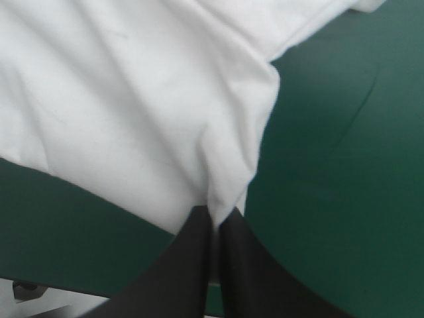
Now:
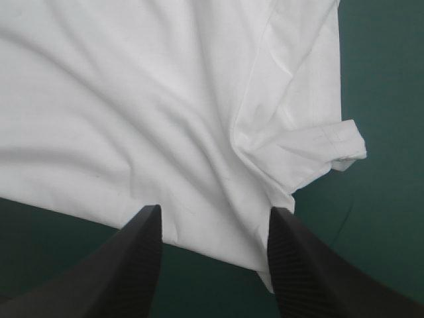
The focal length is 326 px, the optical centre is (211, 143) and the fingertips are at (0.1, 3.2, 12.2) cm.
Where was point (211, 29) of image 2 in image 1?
out of view
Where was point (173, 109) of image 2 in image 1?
out of view
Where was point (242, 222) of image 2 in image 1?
[164, 132]
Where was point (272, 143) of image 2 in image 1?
out of view
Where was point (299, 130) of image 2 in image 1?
out of view
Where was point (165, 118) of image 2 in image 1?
out of view
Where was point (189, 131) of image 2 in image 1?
out of view
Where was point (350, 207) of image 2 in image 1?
[373, 84]
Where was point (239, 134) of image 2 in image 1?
out of view
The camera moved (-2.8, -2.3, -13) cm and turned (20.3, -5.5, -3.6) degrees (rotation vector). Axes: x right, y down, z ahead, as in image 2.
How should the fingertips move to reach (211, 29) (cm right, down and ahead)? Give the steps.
In image 1: out of view, so can't triangulate
Depth ≈ 24.5 cm
Right of the camera = (x - centre x) × depth / focal length = (211 - 211) × 24.5 / 326 = 0.0 cm
Down from the camera = (y - centre y) × depth / focal length = (29 - 143) × 24.5 / 326 = -8.6 cm
From the fingertips = (right, down, depth) - fingertips = (0.0, -8.6, 24.5) - (0.1, 3.2, 12.2) = (-0.1, -11.8, 12.3) cm
Between the fingers? no
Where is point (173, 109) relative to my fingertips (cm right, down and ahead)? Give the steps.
In image 1: out of view, so can't triangulate
Depth ≈ 26.6 cm
Right of the camera = (x - centre x) × depth / focal length = (173 - 211) × 26.6 / 326 = -3.1 cm
Down from the camera = (y - centre y) × depth / focal length = (109 - 143) × 26.6 / 326 = -2.8 cm
From the fingertips = (right, down, depth) - fingertips = (-3.1, -2.8, 26.6) - (0.1, 3.2, 12.2) = (-3.2, -6.0, 14.4) cm
Between the fingers? no
